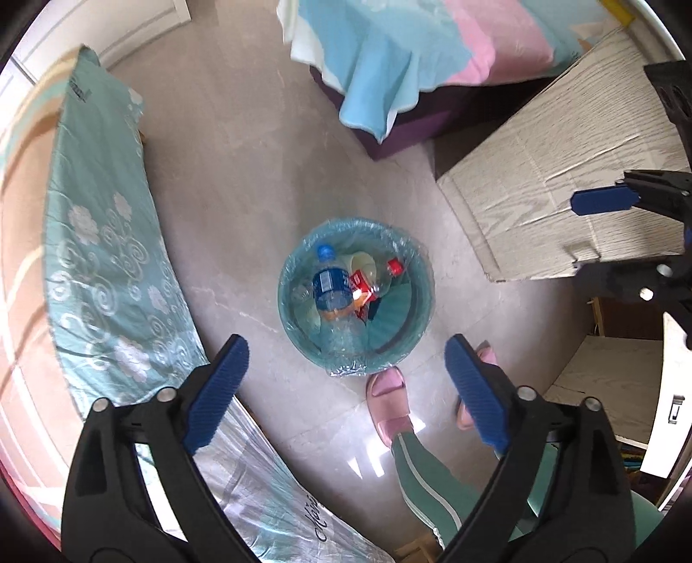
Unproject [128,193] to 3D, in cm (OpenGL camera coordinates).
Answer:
(-46.1, 16.4, -39.5)

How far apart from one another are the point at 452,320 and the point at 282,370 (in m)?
0.474

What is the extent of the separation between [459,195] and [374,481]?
0.870m

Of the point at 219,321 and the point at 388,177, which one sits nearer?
the point at 219,321

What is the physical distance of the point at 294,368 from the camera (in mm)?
623

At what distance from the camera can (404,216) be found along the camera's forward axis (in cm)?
69.6

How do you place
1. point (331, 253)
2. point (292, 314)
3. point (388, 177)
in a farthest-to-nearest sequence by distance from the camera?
1. point (388, 177)
2. point (331, 253)
3. point (292, 314)

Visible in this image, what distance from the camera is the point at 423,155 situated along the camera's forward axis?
0.723m

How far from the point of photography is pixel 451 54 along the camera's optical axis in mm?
292

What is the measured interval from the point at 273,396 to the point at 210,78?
1.035 meters

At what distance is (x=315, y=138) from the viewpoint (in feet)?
2.232

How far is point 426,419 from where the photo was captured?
25.97 inches

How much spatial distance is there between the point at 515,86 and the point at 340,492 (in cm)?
129.4

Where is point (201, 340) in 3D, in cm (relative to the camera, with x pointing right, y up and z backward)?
(-37.6, -17.7, -59.1)

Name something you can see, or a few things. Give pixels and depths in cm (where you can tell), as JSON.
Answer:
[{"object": "teal floral sheet", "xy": [100, 243]}, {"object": "blue-labelled plastic bottle", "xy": [331, 291], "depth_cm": 39.5}, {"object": "round teal bin", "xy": [286, 277], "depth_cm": 38.2}, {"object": "red-capped bottle", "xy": [395, 266], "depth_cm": 45.0}]

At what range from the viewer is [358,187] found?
0.684 metres

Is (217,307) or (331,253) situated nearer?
(331,253)

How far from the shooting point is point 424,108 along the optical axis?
0.468 metres
